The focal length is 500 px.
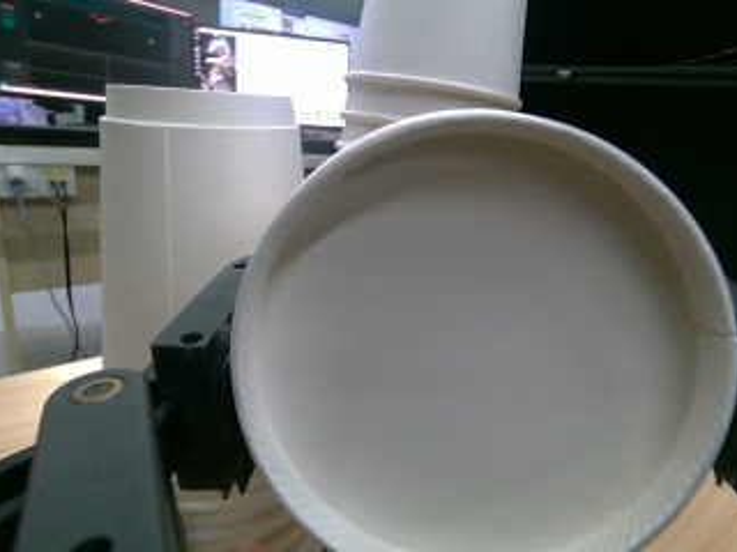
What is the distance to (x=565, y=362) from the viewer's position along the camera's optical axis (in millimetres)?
79

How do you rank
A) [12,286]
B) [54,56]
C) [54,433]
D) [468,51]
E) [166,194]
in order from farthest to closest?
[54,56] > [12,286] > [468,51] > [166,194] > [54,433]

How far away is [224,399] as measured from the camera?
81mm

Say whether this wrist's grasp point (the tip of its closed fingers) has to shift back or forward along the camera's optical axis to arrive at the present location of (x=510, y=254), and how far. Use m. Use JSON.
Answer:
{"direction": "back", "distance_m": 0.033}

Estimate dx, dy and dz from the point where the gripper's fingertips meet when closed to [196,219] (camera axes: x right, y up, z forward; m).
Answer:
(-0.071, 0.025, 0.044)

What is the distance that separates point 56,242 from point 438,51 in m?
1.492

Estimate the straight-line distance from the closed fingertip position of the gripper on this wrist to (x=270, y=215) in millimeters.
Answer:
80

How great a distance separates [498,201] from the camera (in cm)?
7.9

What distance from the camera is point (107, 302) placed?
0.174 m

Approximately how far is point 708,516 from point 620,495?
34.9 centimetres

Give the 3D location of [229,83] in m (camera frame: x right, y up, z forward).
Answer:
(-0.533, 0.743, 1.975)

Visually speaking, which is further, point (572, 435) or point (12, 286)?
point (12, 286)

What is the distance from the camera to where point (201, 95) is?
0.150 meters

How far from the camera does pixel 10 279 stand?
140.6 centimetres

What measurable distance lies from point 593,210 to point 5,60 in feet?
6.106

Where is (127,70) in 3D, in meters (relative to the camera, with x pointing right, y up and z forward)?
(-0.802, 0.692, 1.738)

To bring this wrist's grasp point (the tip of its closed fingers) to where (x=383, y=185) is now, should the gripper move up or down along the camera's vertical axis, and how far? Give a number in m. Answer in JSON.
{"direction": "up", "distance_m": 0.022}

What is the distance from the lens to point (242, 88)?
78.66 inches

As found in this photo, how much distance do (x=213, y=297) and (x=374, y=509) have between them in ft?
0.147

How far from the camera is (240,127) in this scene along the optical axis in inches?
6.12

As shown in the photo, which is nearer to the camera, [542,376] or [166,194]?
[542,376]

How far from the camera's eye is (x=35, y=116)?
62.43 inches

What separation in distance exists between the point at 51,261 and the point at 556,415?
161.7 centimetres

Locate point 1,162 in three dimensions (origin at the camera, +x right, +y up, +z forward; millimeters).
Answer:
(-899, 281, 1299)

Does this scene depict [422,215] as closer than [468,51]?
Yes

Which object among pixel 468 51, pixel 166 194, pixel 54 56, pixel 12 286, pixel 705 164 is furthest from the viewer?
pixel 54 56

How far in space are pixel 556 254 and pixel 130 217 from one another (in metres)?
0.131
